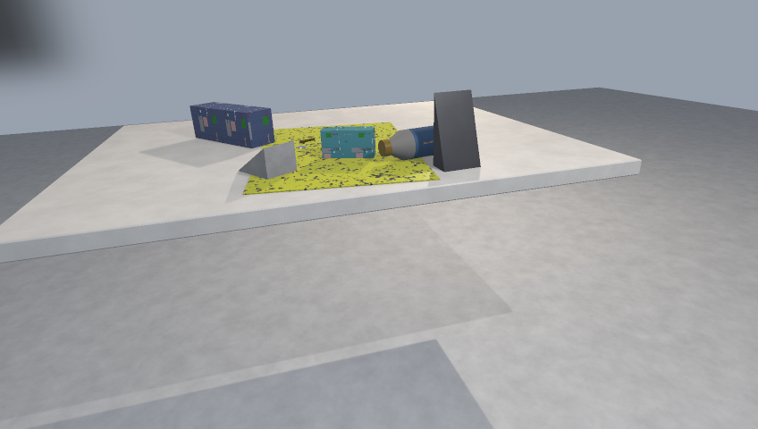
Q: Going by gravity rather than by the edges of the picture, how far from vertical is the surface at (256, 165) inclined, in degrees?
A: 0
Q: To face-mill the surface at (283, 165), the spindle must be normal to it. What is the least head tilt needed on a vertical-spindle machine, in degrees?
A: 90
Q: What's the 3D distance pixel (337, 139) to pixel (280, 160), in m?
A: 0.130
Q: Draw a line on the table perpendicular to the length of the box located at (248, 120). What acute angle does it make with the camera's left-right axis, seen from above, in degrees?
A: 52
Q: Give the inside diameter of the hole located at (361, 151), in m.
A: 0.015
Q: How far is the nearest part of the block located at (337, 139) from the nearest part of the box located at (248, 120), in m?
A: 0.169
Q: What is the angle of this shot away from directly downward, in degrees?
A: 68
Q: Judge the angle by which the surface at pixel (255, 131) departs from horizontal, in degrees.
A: 90
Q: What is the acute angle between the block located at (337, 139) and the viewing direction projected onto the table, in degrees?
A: 83
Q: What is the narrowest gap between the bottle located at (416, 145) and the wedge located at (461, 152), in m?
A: 0.029
